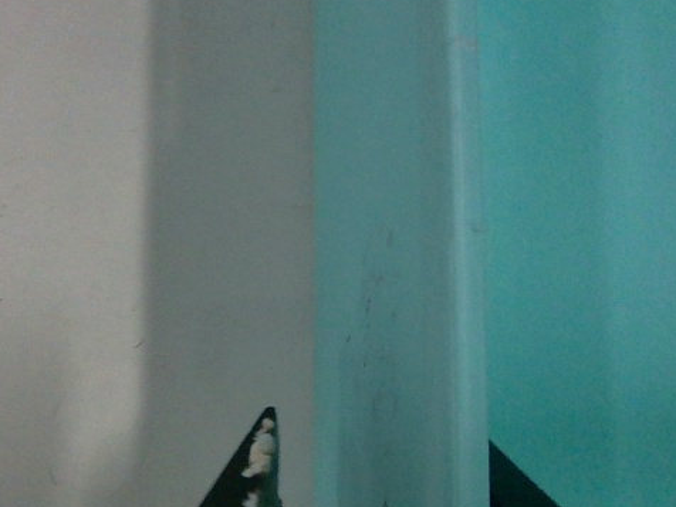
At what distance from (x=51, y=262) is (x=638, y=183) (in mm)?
170

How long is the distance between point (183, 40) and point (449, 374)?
0.430 feet

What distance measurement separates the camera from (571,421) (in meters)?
0.16

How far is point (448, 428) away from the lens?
0.217 ft

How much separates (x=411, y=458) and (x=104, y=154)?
0.12 metres

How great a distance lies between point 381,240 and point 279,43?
0.10m

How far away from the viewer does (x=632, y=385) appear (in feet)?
0.56

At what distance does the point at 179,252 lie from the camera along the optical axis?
150mm

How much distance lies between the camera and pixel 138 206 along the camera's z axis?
0.15m

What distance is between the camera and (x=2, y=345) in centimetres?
13.5

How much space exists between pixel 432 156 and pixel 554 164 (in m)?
0.12

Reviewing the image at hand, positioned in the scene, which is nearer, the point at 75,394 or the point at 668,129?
the point at 75,394

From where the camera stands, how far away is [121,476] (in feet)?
0.45

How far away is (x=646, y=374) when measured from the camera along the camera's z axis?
0.564ft

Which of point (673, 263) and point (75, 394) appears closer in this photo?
point (75, 394)

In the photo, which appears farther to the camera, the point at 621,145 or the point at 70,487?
the point at 621,145

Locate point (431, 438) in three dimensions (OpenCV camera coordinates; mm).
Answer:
(11, 22, 68)

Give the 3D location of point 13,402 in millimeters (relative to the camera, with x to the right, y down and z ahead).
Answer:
(-79, 36, 134)

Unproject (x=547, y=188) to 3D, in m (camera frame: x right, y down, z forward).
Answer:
(0.061, -0.019, 0.173)

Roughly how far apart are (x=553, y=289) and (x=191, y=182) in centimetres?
10.6

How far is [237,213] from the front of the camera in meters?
0.15
